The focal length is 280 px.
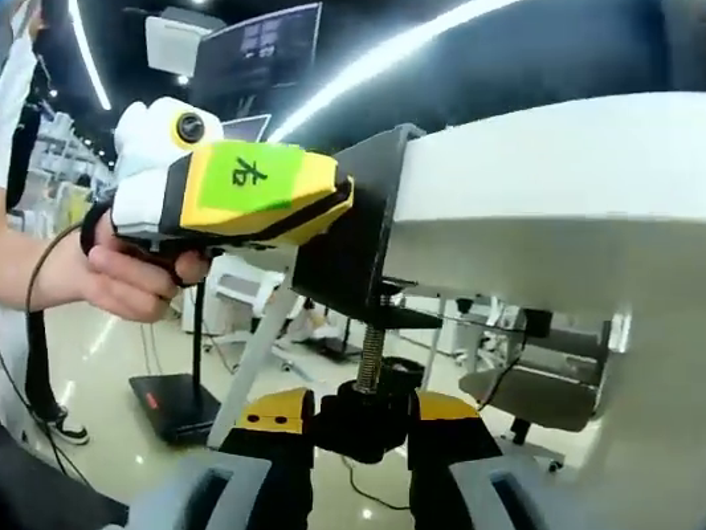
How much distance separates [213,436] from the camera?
28.88 inches

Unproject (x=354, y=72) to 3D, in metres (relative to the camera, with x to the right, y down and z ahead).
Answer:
(-0.008, -1.829, 2.204)

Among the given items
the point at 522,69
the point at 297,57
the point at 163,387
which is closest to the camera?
the point at 297,57

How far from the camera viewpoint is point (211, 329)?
1.660 metres

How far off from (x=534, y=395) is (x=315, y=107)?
3.351 metres

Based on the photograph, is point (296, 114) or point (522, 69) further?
point (296, 114)

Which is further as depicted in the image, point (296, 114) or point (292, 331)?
point (296, 114)

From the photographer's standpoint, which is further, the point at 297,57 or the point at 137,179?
the point at 297,57

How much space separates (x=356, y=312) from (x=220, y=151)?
0.058 metres

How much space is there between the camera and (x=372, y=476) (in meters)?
0.766

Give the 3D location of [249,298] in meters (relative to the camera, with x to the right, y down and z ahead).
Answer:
(-0.561, 0.185, 1.442)

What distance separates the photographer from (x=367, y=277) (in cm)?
6.9

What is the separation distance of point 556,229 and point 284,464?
0.085m

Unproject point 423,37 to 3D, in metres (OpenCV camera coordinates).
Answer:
(0.521, -1.756, 1.581)

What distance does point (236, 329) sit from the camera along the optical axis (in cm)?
177.4

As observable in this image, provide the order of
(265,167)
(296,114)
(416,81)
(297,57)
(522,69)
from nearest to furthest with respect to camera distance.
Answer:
1. (265,167)
2. (297,57)
3. (522,69)
4. (416,81)
5. (296,114)

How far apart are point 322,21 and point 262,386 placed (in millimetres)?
3051

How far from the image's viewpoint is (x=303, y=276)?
96 mm

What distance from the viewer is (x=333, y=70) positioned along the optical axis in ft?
8.868

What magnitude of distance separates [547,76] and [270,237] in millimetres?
3191

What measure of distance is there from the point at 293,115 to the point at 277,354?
2.902m

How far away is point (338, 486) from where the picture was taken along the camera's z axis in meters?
0.687

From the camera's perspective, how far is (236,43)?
747 mm
